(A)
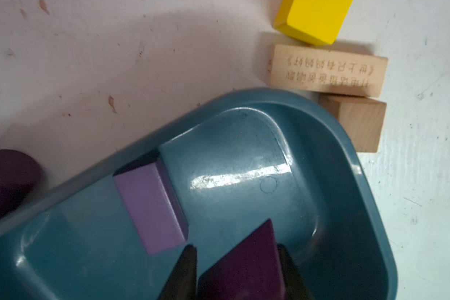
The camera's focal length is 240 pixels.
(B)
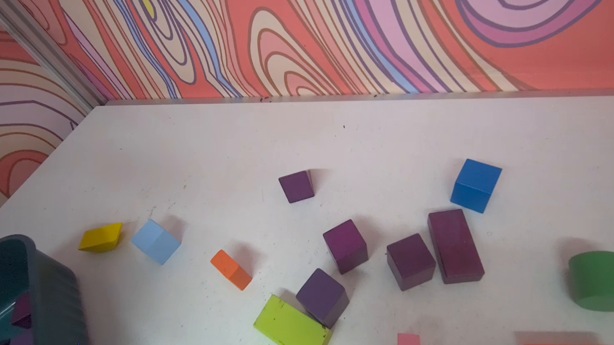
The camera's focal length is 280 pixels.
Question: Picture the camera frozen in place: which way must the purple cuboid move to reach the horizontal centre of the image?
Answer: left

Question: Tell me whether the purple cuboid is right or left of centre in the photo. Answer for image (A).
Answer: left

